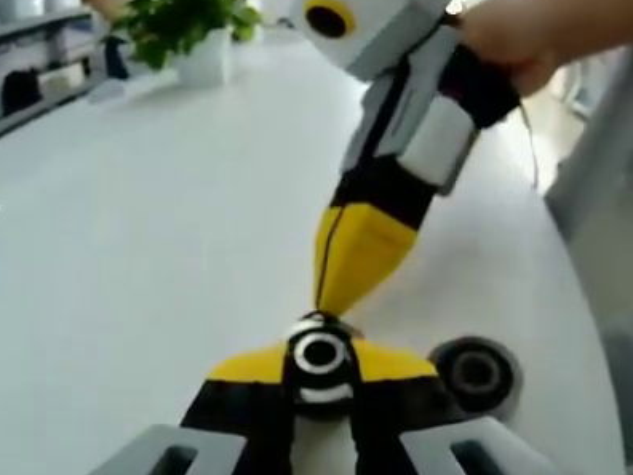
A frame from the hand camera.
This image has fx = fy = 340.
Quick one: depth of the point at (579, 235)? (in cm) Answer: 20.9 centimeters.
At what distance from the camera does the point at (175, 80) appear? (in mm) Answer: 844 millimeters.
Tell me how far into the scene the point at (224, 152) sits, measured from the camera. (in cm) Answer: 35.0 centimeters.
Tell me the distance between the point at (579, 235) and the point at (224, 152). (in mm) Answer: 350 millimeters.
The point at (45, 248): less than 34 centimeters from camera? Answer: Yes.
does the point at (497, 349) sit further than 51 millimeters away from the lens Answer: Yes.
